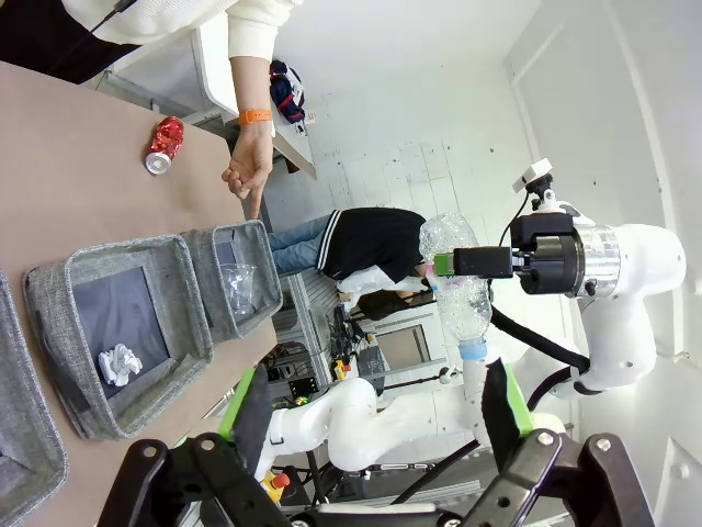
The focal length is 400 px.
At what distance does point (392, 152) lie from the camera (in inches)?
130.97

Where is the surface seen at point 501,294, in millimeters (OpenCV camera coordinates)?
(1339, 213, 3455)

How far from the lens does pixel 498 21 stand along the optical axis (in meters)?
2.376

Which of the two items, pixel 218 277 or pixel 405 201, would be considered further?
pixel 405 201

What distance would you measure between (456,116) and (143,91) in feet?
8.273

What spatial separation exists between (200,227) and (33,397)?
59.1 centimetres

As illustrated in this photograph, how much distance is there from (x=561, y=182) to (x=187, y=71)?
293.2 cm

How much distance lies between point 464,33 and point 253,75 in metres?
2.579

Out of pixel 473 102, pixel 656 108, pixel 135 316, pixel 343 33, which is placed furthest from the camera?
pixel 473 102

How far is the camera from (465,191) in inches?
131.87

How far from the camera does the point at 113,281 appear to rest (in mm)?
514

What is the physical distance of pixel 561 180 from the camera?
9.647ft

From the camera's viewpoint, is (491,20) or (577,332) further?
(577,332)

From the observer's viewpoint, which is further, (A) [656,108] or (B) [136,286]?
(A) [656,108]

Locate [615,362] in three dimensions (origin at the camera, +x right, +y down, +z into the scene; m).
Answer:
(0.332, 0.116, 0.421)

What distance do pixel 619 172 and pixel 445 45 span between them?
161.3 centimetres

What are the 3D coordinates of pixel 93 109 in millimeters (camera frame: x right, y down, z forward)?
(-426, -265, 513)

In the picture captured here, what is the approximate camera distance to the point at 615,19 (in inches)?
59.24

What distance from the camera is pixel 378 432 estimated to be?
815 mm

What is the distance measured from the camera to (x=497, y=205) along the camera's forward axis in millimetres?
3351

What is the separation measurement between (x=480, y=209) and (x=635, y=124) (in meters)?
1.727

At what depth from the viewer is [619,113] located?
184.4 cm

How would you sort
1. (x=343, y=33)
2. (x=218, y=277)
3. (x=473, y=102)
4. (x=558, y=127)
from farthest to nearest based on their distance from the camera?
(x=473, y=102) → (x=558, y=127) → (x=343, y=33) → (x=218, y=277)
